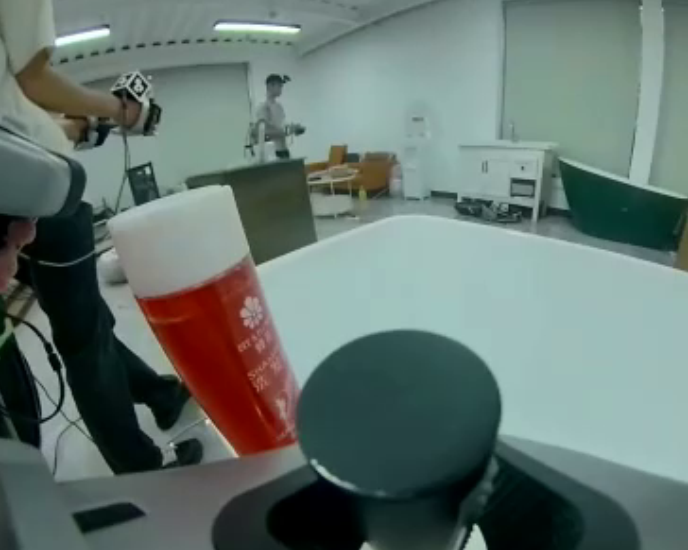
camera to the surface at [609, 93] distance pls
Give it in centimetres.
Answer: 185.5cm.
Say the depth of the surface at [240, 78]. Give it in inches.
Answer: 204.7in.
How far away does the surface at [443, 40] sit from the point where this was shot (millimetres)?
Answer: 3076mm.
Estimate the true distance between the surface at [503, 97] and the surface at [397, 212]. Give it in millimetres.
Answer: 1968mm.
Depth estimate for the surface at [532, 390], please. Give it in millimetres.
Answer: 641mm.
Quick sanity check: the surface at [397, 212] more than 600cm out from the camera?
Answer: No.
